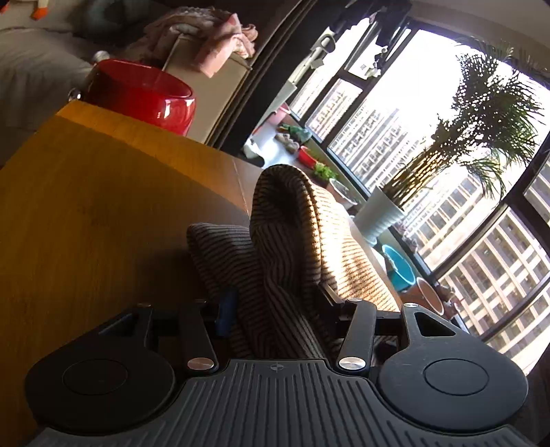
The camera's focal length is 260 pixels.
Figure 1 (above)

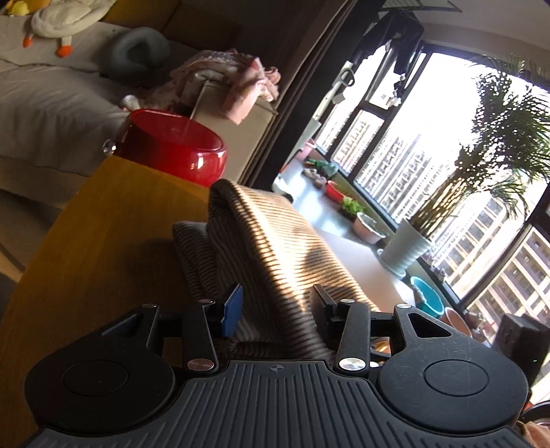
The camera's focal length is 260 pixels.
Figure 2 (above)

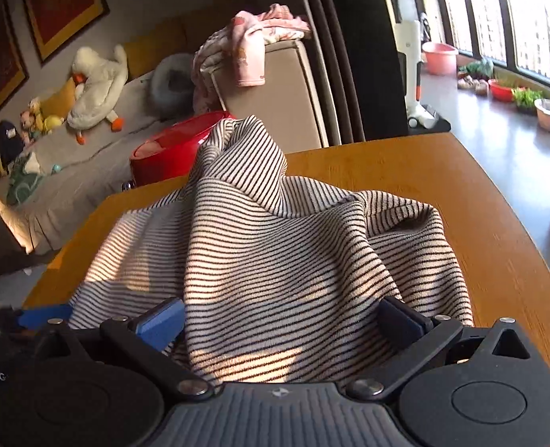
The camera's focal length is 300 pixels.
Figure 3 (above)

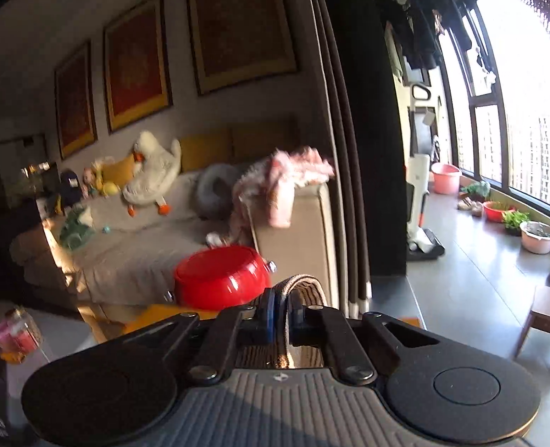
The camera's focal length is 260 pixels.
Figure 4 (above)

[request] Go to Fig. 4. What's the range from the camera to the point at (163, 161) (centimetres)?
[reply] around 164.6 cm
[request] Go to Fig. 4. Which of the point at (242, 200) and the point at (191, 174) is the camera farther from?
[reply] the point at (191, 174)
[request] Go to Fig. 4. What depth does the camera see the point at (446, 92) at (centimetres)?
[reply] around 282.3 cm
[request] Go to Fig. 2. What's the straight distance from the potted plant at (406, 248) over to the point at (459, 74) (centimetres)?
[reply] around 198.2 cm
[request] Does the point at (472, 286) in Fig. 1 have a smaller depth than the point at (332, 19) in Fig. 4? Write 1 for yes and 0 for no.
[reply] 0
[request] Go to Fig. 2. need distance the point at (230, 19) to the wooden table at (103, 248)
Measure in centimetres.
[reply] around 150.0 cm
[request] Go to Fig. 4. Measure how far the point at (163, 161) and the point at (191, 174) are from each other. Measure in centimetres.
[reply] around 28.4 cm
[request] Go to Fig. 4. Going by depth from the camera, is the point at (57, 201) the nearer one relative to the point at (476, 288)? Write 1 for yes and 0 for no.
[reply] 0
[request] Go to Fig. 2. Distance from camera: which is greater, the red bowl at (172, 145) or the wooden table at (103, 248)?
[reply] the red bowl
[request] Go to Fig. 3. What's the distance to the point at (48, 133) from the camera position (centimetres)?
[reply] around 149.3 cm
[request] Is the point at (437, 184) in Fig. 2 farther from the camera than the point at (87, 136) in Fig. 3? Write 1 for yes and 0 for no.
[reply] 1
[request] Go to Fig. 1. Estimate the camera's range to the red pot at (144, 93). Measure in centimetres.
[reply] around 33.0 cm
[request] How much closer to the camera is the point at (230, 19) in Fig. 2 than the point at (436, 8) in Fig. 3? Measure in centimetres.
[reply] 144.9 cm
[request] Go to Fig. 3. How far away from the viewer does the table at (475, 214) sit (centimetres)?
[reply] around 19.3 cm
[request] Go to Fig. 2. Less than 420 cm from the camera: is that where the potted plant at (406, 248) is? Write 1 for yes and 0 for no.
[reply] 1
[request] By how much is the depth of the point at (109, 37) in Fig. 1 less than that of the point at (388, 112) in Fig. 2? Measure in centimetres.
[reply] 198.1 cm
